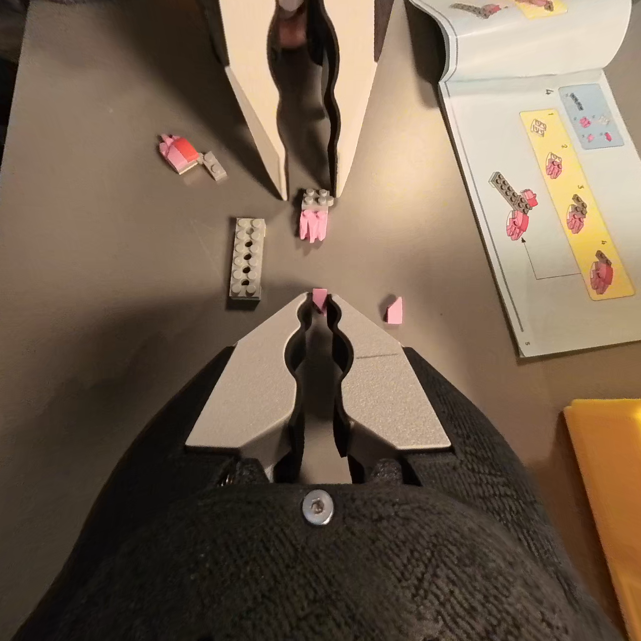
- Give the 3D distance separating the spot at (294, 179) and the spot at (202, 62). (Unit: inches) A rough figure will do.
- roughly 5 inches
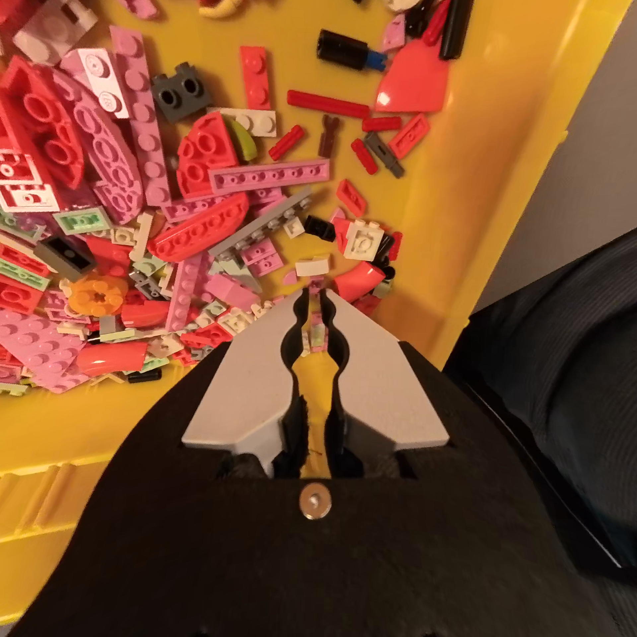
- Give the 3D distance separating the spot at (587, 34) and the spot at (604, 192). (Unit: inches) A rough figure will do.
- roughly 5 inches
